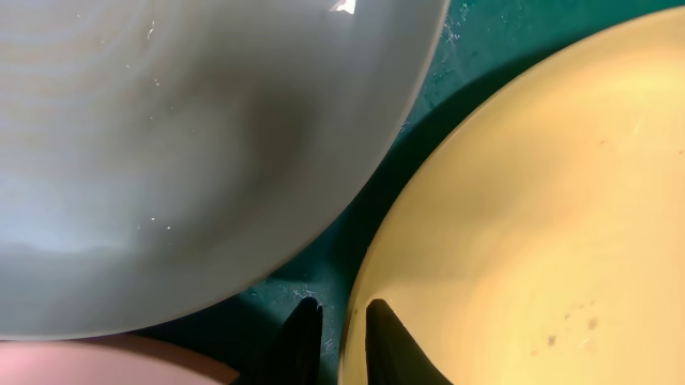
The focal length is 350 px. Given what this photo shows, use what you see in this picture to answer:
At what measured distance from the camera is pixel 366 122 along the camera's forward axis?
0.091 meters

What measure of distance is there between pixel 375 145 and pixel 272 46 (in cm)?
3.6

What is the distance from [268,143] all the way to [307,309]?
0.044 metres

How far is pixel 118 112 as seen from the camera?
3.51 inches

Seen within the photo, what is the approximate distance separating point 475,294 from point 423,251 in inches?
0.98

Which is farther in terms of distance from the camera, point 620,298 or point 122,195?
point 620,298

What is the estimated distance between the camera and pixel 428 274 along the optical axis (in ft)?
0.347

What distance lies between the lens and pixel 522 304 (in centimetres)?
11.4

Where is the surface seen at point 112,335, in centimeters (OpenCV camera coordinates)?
(-6.2, 3.8, 9.2)

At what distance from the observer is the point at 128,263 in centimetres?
9.7

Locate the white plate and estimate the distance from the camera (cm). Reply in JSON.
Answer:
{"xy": [161, 171], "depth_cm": 9.4}

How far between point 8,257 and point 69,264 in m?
0.016

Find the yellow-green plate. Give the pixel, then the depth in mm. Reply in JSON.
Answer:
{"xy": [535, 214], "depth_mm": 106}

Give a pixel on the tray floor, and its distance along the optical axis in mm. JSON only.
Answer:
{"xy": [320, 266], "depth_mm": 107}

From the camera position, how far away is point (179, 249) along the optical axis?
0.324 feet

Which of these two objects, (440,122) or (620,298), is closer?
(440,122)

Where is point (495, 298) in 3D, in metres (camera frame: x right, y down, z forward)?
(0.049, 0.034, 0.112)

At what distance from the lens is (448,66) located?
9.6 centimetres

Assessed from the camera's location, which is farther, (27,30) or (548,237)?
(548,237)

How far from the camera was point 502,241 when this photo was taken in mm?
107
